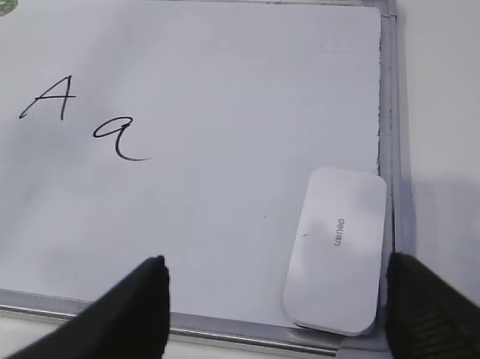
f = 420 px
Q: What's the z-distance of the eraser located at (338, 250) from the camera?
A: The depth is 30.5 centimeters.
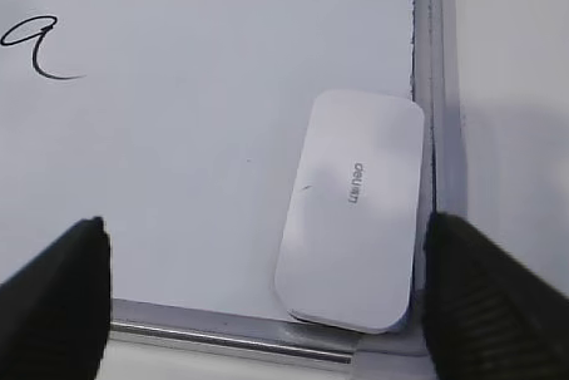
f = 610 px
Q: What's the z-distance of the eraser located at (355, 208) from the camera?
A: The depth is 30.5 centimeters.
